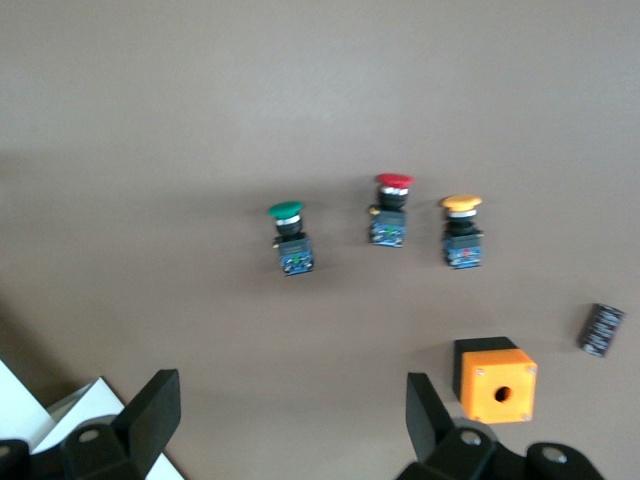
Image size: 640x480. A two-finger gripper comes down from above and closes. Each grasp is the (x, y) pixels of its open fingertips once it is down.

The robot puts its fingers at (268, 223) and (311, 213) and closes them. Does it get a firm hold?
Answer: Yes

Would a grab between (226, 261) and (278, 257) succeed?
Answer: No

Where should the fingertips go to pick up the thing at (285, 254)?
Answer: [[265, 243], [316, 232]]

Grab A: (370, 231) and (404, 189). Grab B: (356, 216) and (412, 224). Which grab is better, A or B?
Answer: B

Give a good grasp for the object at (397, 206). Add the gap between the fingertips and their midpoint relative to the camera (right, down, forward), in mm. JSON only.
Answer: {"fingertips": [[360, 206], [411, 211]], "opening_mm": 59, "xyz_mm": [73, -37, 442]}

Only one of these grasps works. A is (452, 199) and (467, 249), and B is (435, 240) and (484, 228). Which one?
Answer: B

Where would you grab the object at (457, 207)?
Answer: [[434, 234], [485, 227]]

